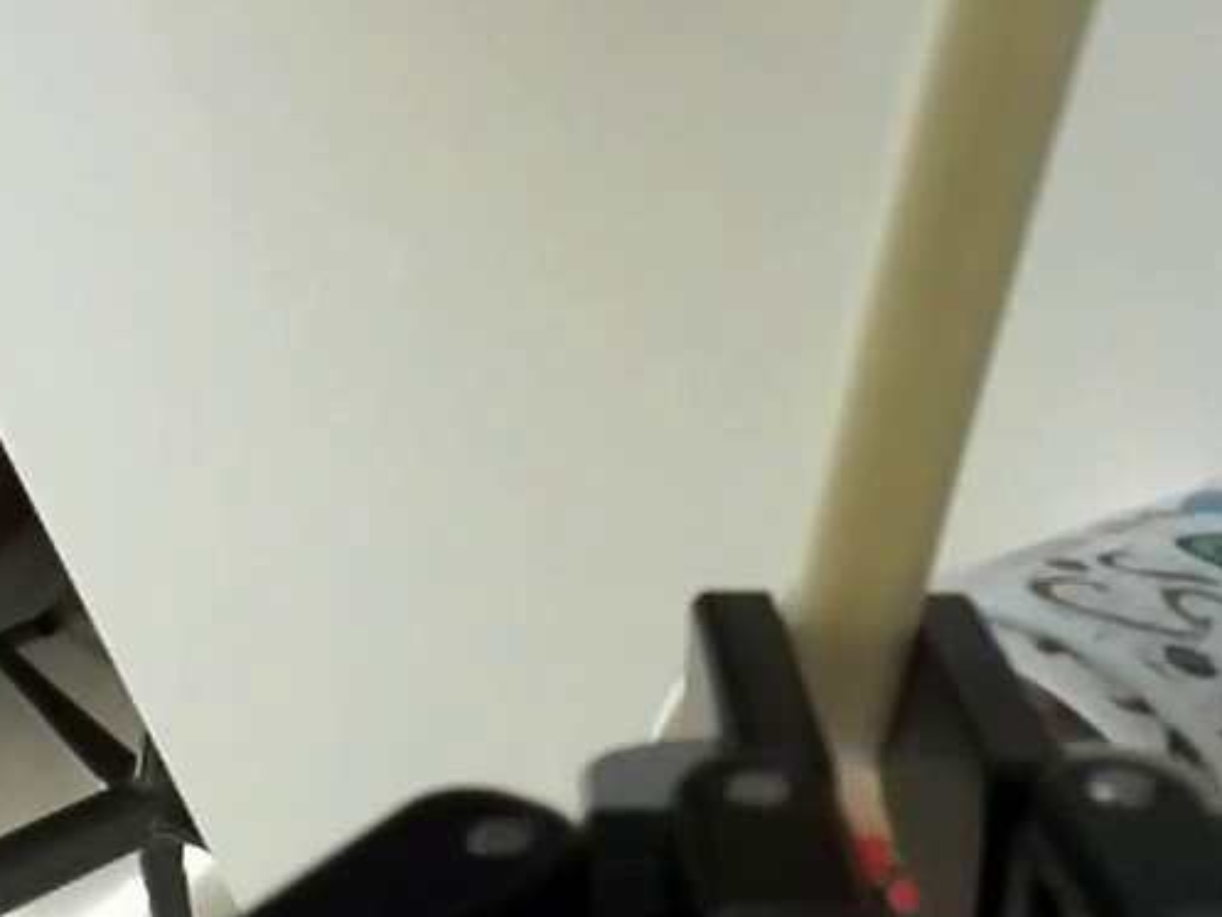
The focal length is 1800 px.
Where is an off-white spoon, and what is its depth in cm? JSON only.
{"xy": [952, 259], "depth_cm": 13.9}
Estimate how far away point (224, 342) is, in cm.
48.4
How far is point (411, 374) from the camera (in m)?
0.438
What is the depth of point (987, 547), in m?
0.345
